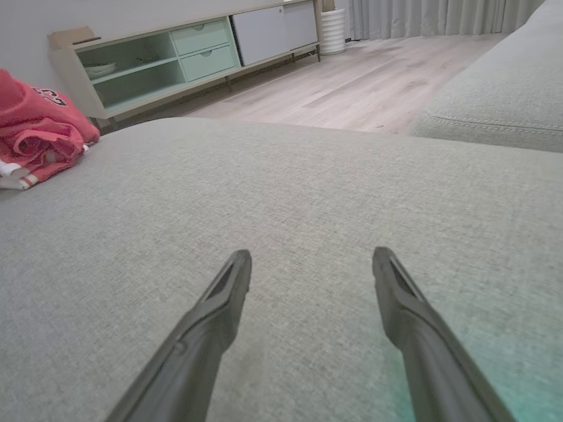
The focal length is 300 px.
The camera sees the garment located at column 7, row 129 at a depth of 33.9 centimeters.
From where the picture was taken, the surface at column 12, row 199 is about 30.8 centimeters away.
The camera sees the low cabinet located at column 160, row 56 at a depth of 199.0 centimeters.
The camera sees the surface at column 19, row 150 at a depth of 32.4 centimeters.
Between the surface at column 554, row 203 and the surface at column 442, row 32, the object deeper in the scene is the surface at column 442, row 32.
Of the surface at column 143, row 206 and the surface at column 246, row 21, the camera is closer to the surface at column 143, row 206.
